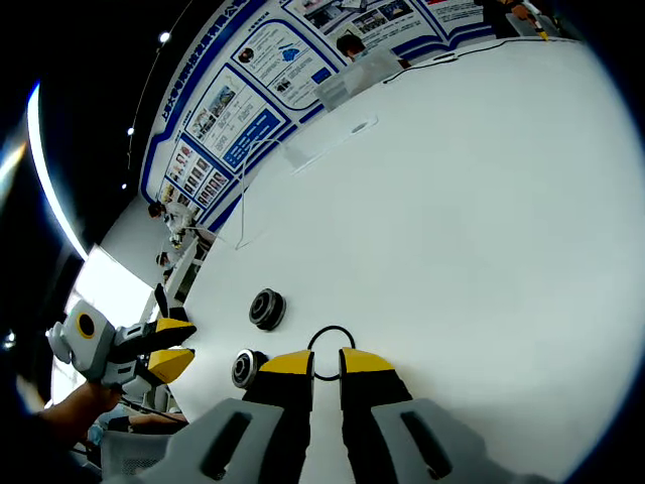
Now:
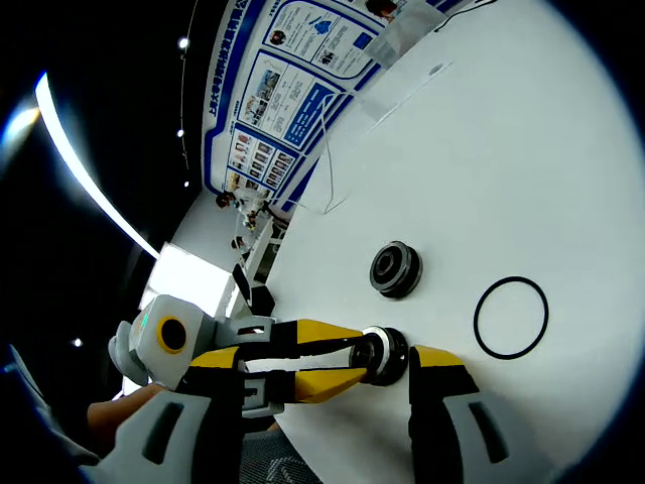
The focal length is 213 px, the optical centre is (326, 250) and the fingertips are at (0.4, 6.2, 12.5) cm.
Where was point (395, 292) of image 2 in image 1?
[264, 326]
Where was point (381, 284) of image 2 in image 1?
[254, 319]
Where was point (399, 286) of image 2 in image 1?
[265, 322]
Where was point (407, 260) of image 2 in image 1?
[272, 304]
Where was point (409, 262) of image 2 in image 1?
[273, 305]
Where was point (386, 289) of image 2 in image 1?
[257, 323]
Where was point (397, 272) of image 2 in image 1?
[264, 312]
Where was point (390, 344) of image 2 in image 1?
[254, 364]
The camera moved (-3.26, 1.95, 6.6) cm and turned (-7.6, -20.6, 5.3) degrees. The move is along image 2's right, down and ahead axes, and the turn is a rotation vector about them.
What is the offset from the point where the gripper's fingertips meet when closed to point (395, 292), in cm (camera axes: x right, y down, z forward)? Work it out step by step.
In image 1: (264, 326)
Lens distortion: too large to triangulate
Estimated depth: about 14.9 cm
Right of the camera: about 5.1 cm
Down from the camera: about 3.1 cm
From the fingertips = (right, down, depth) - fingertips = (5.1, 3.1, 14.9) - (0.4, 6.2, 12.5) = (4.7, -3.1, 2.4) cm
Would closing now pinch that exact spot? no
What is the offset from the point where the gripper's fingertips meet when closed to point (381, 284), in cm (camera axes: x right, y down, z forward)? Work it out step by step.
In image 1: (254, 319)
Lens distortion: too large to triangulate
Estimated depth: about 15.3 cm
Right of the camera: about 4.1 cm
Down from the camera: about 2.6 cm
From the fingertips = (right, down, depth) - fingertips = (4.1, 2.6, 15.3) - (0.4, 6.2, 12.5) = (3.7, -3.6, 2.8) cm
Would closing now pinch that exact spot? no
